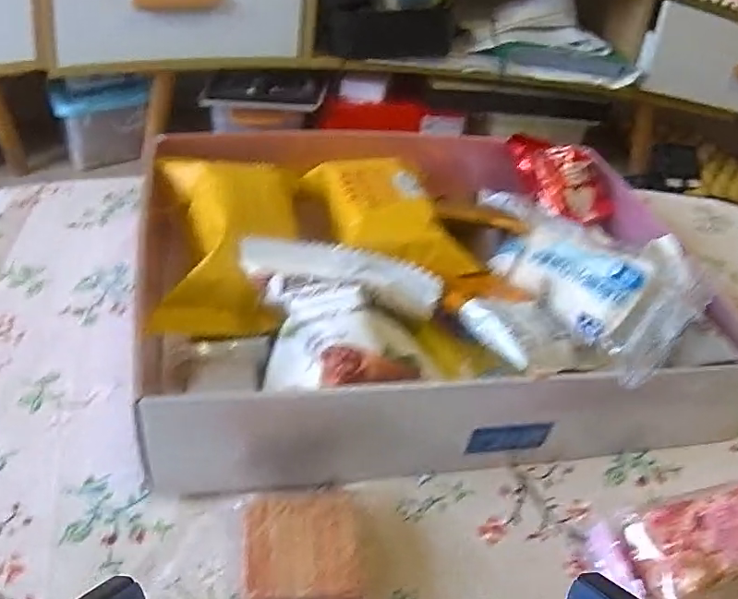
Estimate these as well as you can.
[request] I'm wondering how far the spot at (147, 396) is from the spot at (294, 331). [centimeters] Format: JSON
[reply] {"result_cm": 6.3}
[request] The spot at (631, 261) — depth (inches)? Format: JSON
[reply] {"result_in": 9.5}
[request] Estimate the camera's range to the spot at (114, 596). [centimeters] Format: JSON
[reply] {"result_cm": 10.8}
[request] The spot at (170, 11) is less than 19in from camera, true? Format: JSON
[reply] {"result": false}
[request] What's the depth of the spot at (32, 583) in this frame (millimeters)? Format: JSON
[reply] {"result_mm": 189}
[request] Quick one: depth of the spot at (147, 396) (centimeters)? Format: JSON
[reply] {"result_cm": 19.2}
